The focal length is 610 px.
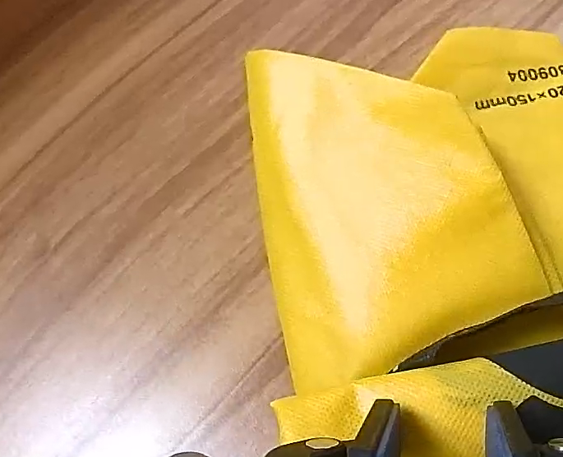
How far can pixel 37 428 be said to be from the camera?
25.1 centimetres

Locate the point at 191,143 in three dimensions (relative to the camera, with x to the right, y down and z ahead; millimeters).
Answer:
(-47, -43, 311)

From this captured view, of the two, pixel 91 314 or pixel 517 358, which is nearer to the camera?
pixel 517 358

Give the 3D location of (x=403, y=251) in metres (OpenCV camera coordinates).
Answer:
(0.043, 0.008, 0.213)

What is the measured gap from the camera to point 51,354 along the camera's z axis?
26.8 cm

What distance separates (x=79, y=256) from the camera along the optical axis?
291 millimetres

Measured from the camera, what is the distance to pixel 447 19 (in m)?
0.325

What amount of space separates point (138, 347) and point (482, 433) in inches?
6.28

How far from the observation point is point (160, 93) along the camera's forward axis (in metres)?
0.335

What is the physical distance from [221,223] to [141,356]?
0.229 ft

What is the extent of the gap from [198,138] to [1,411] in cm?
16.5

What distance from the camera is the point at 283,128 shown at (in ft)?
0.827

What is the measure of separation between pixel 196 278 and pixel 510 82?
16.9 centimetres

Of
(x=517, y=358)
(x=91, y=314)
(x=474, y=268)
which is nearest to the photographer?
(x=517, y=358)

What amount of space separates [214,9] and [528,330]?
0.271 m

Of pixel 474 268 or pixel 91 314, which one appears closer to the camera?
pixel 474 268

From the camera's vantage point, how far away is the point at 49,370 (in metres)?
0.264

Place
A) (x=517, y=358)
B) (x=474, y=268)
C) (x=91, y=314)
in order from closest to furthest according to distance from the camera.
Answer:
(x=517, y=358) < (x=474, y=268) < (x=91, y=314)

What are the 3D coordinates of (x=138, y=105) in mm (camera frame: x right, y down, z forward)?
(-82, -68, 334)

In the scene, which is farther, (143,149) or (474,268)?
(143,149)

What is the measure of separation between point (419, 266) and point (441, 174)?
36 millimetres

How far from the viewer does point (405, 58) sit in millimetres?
314

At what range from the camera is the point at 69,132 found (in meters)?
0.336
